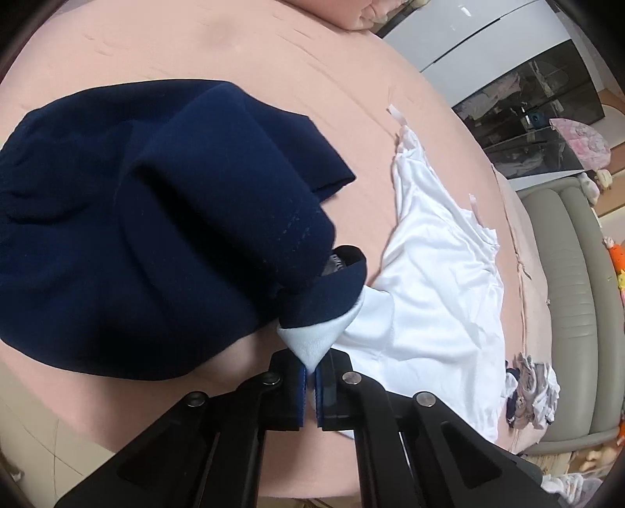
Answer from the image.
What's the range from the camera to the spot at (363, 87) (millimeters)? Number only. 353
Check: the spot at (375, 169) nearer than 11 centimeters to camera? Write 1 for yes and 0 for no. 0
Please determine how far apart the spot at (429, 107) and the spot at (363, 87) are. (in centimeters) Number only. 39.7
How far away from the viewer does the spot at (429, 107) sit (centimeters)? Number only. 57.6
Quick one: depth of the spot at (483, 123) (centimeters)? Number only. 140.6
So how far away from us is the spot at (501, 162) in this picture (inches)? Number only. 62.9
